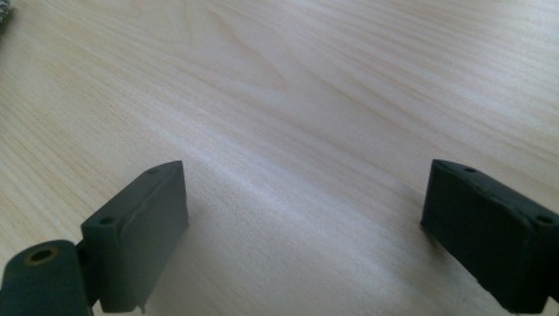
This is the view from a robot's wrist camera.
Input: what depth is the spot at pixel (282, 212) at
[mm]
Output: 104 mm
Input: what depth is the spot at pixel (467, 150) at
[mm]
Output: 114 mm
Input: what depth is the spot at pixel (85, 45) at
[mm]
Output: 145 mm
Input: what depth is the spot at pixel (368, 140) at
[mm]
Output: 117 mm
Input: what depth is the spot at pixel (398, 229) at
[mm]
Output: 100 mm
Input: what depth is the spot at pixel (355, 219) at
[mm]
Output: 102 mm
